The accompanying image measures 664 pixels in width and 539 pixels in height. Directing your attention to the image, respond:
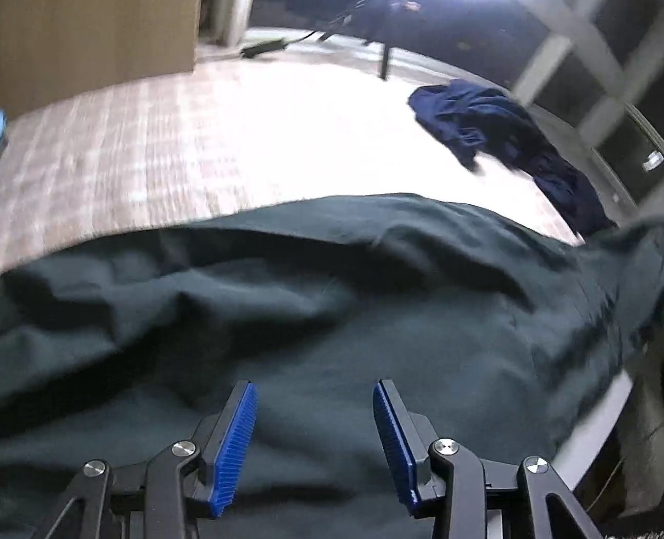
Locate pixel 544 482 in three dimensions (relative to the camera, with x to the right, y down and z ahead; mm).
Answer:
(55, 51, 51)

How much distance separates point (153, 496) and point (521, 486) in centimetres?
8.9

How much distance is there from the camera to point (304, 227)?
0.684ft

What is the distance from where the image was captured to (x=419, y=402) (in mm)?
186

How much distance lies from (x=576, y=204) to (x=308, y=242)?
498 millimetres

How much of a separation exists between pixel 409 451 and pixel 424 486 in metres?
0.01

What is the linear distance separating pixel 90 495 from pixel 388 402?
0.09m

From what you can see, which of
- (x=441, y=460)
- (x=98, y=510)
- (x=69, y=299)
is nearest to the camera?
(x=98, y=510)

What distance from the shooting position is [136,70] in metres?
0.37

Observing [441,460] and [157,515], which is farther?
[441,460]

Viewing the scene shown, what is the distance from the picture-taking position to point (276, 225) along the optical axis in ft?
0.67

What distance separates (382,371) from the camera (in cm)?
19.1

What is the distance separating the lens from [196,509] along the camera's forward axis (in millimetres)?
53

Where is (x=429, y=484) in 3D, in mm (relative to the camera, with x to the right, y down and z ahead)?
(25, 52, 61)

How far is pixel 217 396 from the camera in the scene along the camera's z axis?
0.532 ft

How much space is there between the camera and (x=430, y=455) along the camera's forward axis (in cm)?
6.9

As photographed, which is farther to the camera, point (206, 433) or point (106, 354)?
point (106, 354)

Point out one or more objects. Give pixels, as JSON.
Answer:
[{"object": "wrinkled dark green cotton garment", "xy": [300, 316]}, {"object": "crumpled navy blue cloth garment", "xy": [490, 127]}, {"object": "pale checked woven bedcover", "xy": [218, 132]}]
